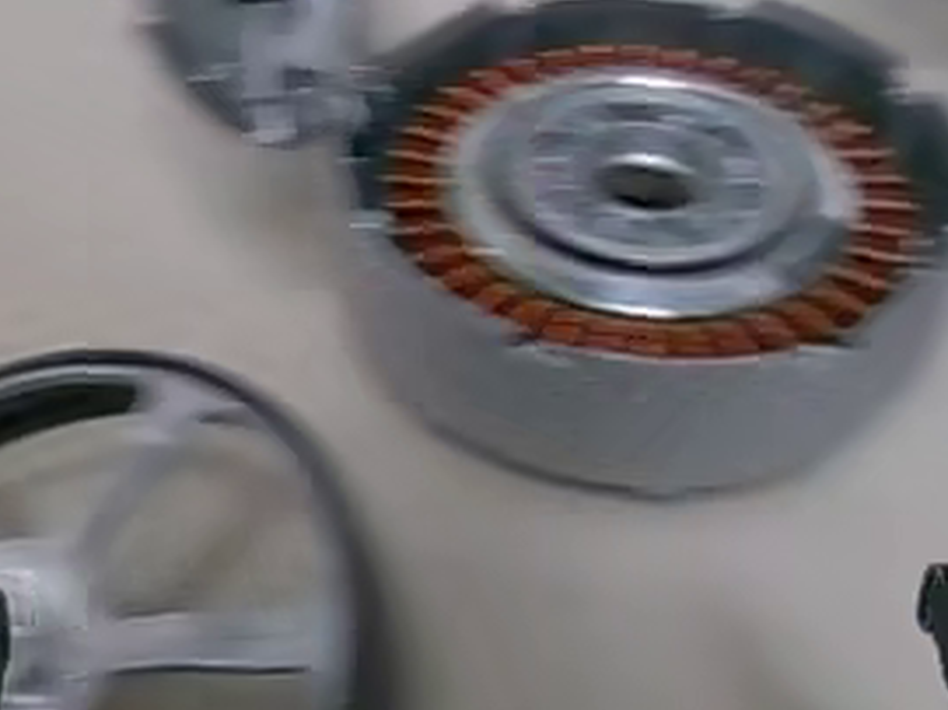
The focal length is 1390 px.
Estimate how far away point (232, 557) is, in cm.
18.0
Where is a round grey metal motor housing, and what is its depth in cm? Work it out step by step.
Pixel: (666, 222)
Endpoints: (355, 179), (945, 297)
Apparent span = sqrt((945 - 355)^2 + (297 - 179)^2) = 602 px
True span: about 8.2 cm
Distance = focal length * true span / apparent span = 1390 * 8.2 / 602 = 18.9 cm
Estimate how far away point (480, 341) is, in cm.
17.5
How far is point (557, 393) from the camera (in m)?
0.176
